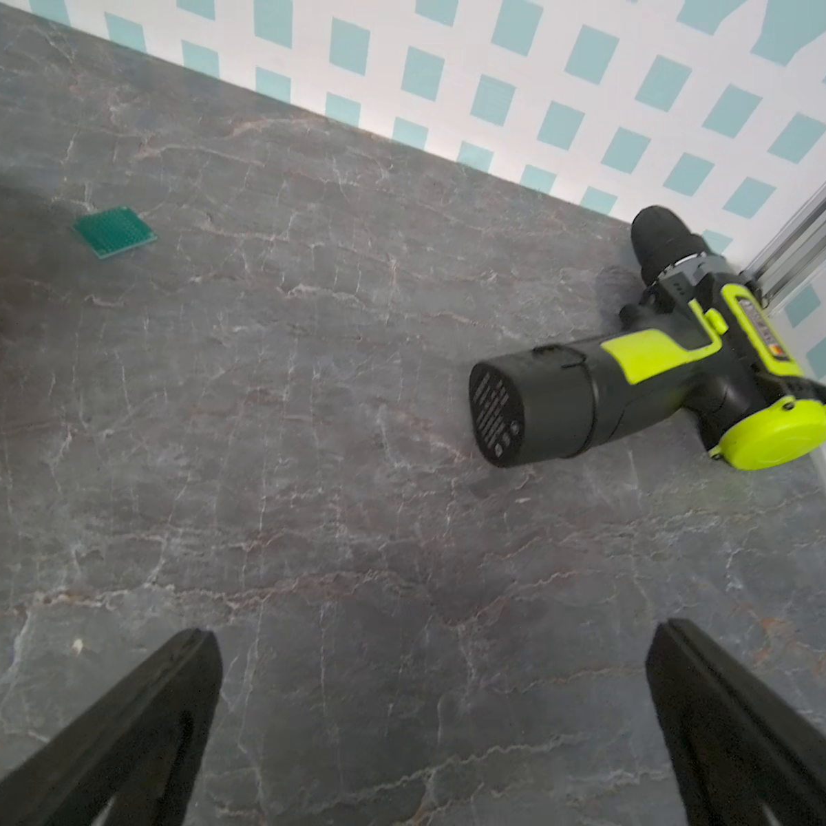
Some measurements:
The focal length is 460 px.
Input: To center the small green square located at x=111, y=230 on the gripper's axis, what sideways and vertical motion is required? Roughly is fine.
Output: Left by 17cm, then up by 5cm
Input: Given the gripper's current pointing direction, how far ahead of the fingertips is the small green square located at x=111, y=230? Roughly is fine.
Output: 19cm
